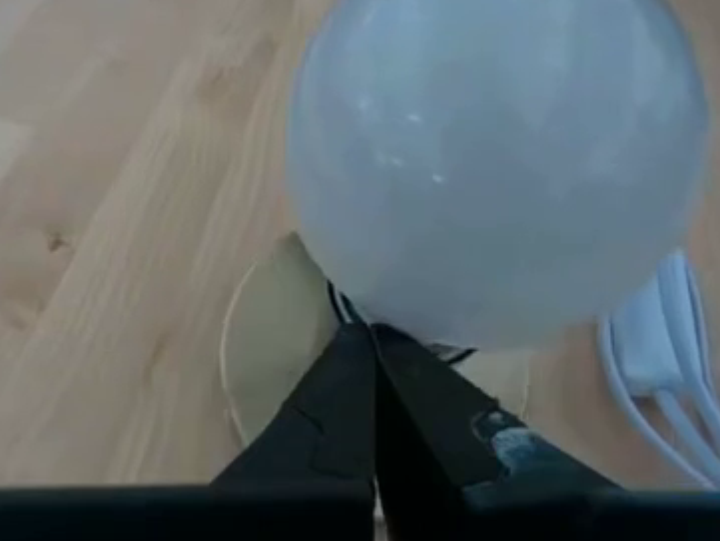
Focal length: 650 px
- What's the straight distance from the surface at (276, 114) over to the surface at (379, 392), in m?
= 0.238
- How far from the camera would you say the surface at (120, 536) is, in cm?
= 3.5
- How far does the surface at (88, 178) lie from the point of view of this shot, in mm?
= 263
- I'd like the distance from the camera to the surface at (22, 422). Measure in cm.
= 20.2
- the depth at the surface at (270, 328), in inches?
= 9.0
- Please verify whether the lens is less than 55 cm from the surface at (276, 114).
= Yep
